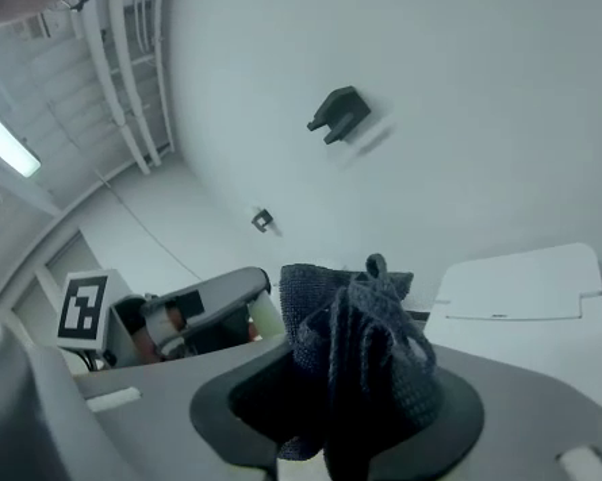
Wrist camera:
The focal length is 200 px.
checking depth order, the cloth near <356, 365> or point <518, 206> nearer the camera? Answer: cloth near <356, 365>
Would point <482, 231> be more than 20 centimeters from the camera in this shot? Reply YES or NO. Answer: YES
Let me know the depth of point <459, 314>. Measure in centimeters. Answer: 37.9
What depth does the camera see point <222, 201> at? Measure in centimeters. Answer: 229.0
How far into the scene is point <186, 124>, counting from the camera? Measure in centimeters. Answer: 167.6
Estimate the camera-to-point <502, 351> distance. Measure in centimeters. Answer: 23.7
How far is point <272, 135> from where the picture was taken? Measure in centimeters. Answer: 91.5
